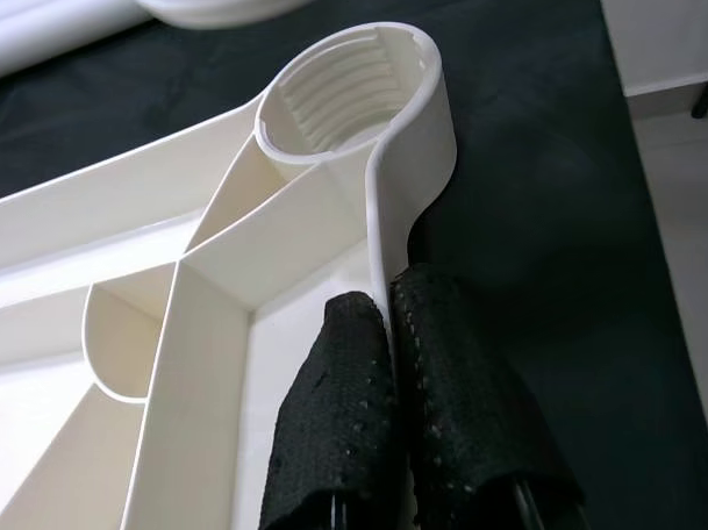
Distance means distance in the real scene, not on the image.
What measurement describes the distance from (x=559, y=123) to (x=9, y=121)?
1.008 ft

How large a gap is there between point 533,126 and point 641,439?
7.1 cm

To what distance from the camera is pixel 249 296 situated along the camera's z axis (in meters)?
0.104

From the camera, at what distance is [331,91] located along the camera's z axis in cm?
10.7

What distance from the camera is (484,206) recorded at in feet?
0.343

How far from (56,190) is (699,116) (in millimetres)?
875

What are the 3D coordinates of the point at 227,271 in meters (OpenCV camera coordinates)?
(-0.028, 0.001, 0.105)

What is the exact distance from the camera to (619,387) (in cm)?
7.7

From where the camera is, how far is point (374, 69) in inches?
4.07

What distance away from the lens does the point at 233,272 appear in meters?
0.105

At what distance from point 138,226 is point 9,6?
0.264 m

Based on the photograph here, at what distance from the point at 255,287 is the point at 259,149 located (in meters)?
0.031

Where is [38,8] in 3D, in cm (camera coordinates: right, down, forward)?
(-19.2, -15.6, 28.2)

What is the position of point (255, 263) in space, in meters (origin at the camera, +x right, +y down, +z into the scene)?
(-0.021, 0.000, 0.102)

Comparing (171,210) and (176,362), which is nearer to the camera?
(176,362)

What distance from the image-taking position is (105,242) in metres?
0.137

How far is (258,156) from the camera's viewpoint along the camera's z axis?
0.108 metres

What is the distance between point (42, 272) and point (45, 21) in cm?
22.6

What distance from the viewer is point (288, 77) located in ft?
0.336
